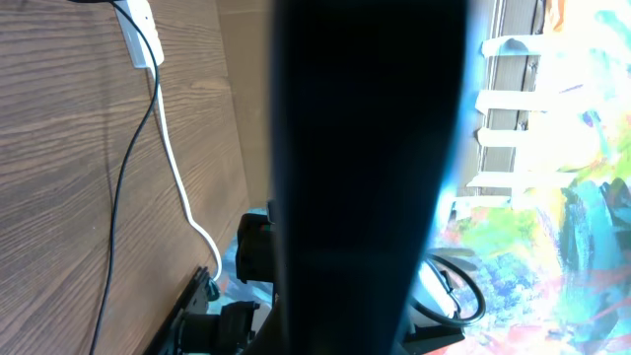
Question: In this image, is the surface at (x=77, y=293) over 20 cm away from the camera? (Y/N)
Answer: Y

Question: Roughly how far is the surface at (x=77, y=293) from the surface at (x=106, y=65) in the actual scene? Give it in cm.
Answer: 30.3 cm

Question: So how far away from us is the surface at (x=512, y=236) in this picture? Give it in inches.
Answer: 43.8 in

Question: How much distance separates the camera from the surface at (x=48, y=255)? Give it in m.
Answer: 0.346 m

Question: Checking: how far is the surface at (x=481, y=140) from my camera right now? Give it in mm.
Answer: 986 mm

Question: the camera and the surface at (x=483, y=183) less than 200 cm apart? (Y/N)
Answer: Y

